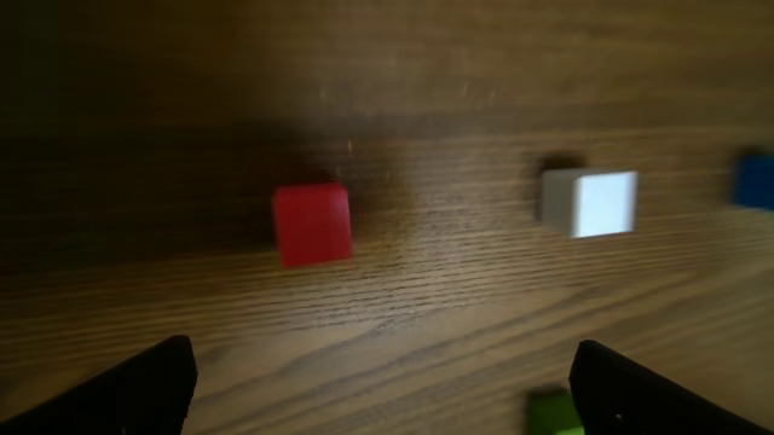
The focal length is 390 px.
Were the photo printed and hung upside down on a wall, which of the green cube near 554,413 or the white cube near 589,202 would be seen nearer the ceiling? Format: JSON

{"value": "the green cube"}

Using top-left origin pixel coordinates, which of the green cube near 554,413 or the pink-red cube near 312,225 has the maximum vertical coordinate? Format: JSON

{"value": "the green cube"}

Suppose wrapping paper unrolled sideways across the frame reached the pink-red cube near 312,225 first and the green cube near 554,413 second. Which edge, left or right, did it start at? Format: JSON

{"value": "left"}

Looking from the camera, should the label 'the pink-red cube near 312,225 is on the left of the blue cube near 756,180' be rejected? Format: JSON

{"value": "no"}

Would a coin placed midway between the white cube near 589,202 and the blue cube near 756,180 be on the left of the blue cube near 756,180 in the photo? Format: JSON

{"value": "yes"}

